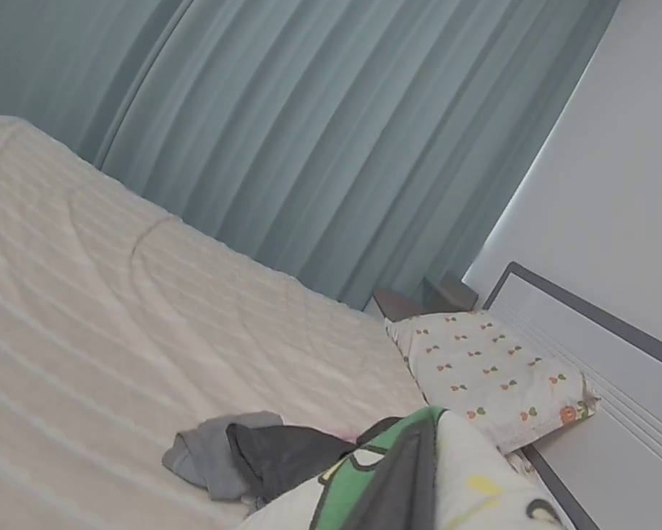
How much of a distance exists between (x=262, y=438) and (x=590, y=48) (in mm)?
2179

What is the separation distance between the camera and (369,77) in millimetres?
1471

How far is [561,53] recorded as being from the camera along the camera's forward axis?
4.761 ft

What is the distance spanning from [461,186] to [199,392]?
1438 millimetres

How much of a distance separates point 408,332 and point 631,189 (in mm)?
891

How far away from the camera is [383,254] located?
1.748 meters

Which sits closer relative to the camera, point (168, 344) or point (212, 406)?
point (212, 406)

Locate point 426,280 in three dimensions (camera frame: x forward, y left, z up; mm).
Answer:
(1795, -457, -82)

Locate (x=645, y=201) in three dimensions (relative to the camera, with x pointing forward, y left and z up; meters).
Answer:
(0.853, -0.932, 0.180)

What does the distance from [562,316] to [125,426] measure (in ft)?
3.633

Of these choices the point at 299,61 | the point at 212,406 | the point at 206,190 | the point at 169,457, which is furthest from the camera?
the point at 206,190

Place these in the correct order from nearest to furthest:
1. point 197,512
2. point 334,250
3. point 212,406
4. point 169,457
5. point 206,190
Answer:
point 197,512
point 169,457
point 212,406
point 206,190
point 334,250

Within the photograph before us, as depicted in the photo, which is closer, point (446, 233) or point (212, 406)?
point (212, 406)

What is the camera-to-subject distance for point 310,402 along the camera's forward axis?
742 millimetres

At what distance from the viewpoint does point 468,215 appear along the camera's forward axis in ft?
5.587

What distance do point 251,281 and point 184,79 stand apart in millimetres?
896

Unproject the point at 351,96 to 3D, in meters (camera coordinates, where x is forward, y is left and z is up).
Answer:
(1.493, -0.064, 0.702)

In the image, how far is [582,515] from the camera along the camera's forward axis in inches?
25.14

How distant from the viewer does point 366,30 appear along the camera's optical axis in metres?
1.406

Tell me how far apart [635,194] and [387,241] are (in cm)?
107.8

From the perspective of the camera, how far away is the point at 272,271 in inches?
53.78

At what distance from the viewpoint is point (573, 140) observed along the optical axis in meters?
1.356

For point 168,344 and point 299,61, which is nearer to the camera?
point 168,344
